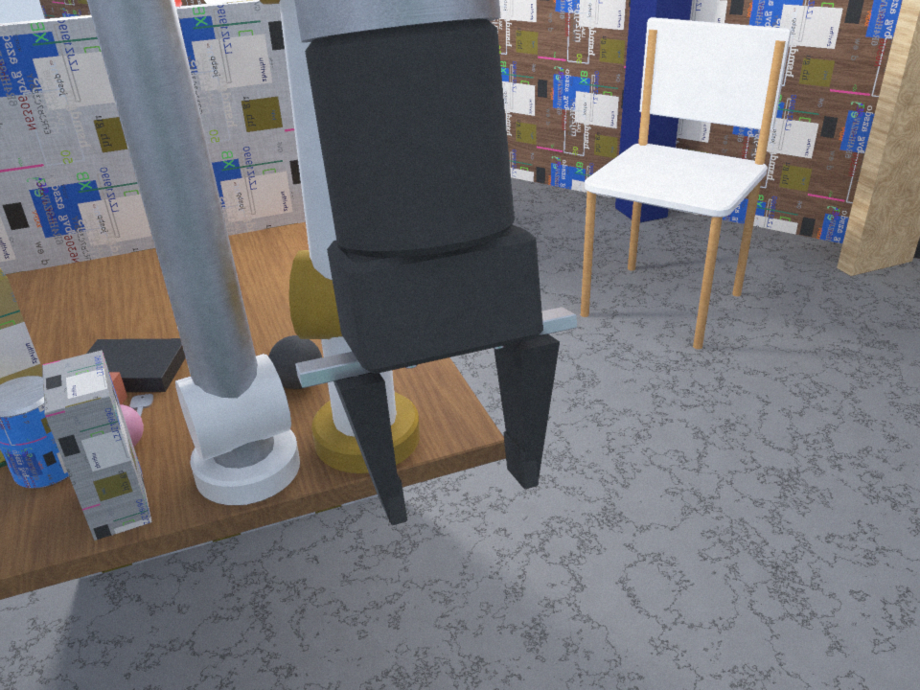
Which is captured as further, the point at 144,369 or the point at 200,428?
the point at 144,369

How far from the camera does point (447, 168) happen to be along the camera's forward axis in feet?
0.849

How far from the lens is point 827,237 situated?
301.5 cm

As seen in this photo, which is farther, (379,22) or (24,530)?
(24,530)

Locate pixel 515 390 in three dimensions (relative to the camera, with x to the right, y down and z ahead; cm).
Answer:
(2.2, 1.8, 32.2)

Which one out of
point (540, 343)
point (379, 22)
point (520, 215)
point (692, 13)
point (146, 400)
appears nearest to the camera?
point (379, 22)

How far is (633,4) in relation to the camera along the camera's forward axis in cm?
289.0

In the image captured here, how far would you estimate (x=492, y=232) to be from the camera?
0.274 meters

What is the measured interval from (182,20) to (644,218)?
2.265m

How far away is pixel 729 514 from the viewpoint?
1.841 m

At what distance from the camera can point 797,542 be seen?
176.0 cm

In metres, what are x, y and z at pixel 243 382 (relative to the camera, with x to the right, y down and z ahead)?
(-0.225, 0.039, 0.829)

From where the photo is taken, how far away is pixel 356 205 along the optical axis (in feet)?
0.880

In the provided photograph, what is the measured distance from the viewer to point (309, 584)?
171.0 centimetres

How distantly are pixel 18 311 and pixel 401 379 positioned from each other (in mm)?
475

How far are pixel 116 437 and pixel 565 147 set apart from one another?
9.649 feet

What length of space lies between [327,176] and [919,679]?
163.5 cm
